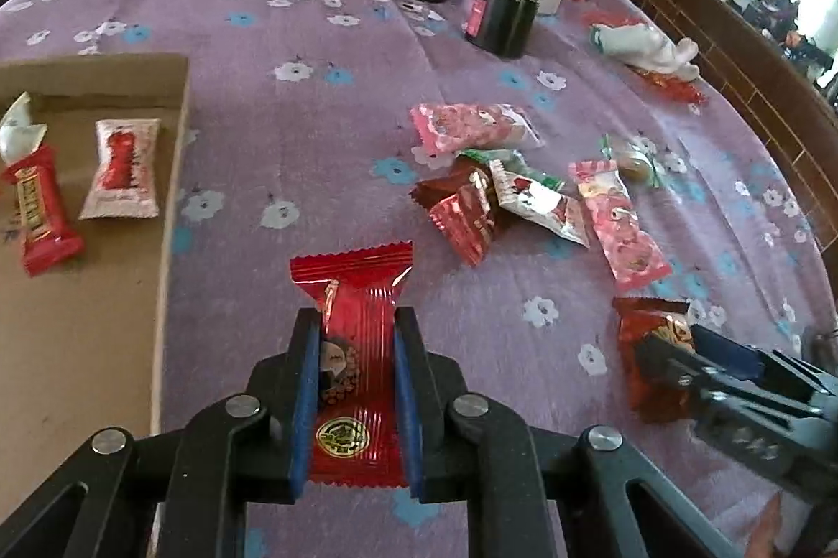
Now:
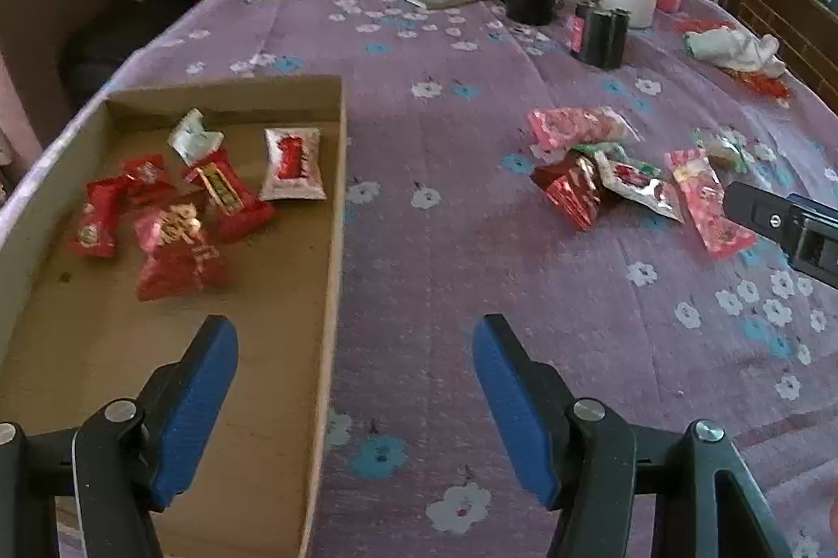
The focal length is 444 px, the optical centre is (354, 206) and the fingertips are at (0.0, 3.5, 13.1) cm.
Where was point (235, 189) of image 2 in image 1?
[46, 206]
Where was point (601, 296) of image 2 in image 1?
[492, 343]
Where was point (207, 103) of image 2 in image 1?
[37, 85]
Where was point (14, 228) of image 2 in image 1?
out of view
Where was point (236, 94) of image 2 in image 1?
[67, 75]
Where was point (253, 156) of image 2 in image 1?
[83, 156]
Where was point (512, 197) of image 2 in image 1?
[386, 215]
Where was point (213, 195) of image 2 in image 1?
[23, 213]
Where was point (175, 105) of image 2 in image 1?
[5, 86]
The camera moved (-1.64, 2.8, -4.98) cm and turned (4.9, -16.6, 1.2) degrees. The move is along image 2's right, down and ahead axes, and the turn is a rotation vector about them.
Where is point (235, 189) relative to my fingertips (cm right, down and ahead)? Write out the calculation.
In image 1: (46, 206)
Lens distortion: significant, but it mostly cancels in the depth
Without the rotation = (46, 206) rotated by (-4.9, 16.6, -1.2) degrees = (208, 246)
Shift in y = 246 - 189 = 57 px
Pixels from centre = 246 - 206 = 40 px
Depth = (focal length * move down - pixels from centre * move ahead) / shift = (444 * 2.8 - 40 * (-4.98)) / 57 = (1243.2 - (-199.2)) / 57 = 1442.4 / 57 = 25.3 cm
Right of the camera ≈ -7.0 cm
Down from the camera ≈ -1.0 cm
Offset = (right, down, depth) - fingertips = (-7.0, -1.0, 25.3) - (0.0, 3.5, 13.1) = (-7.0, -4.5, 12.2) cm
Would closing now pinch that exact spot? no
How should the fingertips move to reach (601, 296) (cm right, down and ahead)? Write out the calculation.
In image 1: (492, 343)
Lens distortion: significant, but it mostly cancels in the depth
Without the rotation = (492, 343) rotated by (-4.9, 16.6, -1.2) degrees = (664, 406)
Shift in y = 406 - 296 = 110 px
Pixels from centre = 406 - 206 = 200 px
Depth = (focal length * move down - pixels from centre * move ahead) / shift = (444 * 2.8 - 200 * (-4.98)) / 110 = (1243.2 - (-996)) / 110 = 2239.2 / 110 = 20.4 cm
Right of the camera ≈ 13.0 cm
Down from the camera ≈ 4.7 cm
Offset = (right, down, depth) - fingertips = (13.0, 4.7, 20.4) - (0.0, 3.5, 13.1) = (13.0, 1.2, 7.3) cm
Would closing now pinch that exact spot? no
